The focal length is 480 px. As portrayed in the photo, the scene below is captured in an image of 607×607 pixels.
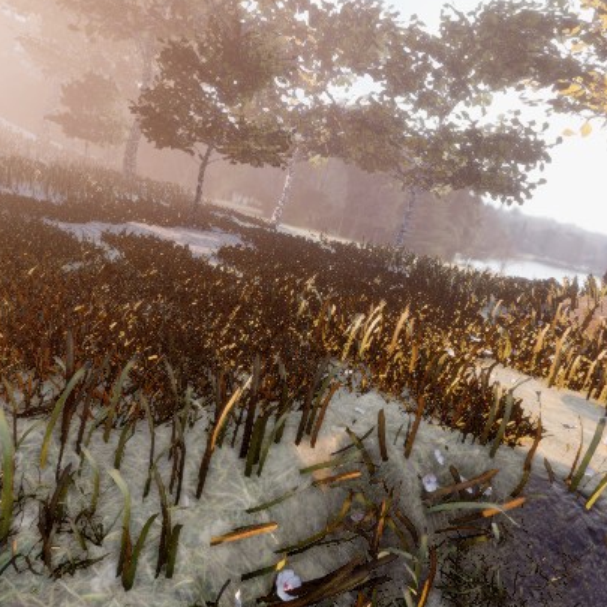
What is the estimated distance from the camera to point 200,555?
3.95 meters

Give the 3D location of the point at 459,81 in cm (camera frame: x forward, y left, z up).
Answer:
(3310, -1081, 1538)

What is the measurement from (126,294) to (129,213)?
1368 cm

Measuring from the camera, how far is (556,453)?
24.4 feet

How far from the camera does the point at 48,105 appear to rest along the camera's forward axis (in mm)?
51776

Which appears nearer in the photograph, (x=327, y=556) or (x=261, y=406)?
(x=327, y=556)

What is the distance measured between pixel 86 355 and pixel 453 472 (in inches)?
191

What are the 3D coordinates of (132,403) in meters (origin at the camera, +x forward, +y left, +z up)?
(5.87, 2.08, -1.23)

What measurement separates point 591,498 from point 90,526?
19.1 ft

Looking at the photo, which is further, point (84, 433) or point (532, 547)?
point (532, 547)

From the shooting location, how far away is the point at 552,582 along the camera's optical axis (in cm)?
544

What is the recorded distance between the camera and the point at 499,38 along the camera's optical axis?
31.6 metres

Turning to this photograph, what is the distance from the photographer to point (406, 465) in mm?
6031

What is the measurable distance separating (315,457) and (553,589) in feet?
10.5

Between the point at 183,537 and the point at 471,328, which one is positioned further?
the point at 471,328

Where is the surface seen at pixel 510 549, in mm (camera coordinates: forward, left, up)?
(5928, -2559, -3041)

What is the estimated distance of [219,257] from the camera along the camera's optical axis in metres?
16.9

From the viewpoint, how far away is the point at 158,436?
17.5ft

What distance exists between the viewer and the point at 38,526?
372 cm

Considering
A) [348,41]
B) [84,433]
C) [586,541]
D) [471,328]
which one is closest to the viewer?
[84,433]

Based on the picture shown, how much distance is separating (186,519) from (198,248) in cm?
1443

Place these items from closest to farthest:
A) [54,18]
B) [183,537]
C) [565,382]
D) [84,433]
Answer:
1. [183,537]
2. [84,433]
3. [565,382]
4. [54,18]

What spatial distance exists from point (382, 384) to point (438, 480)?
2.21m
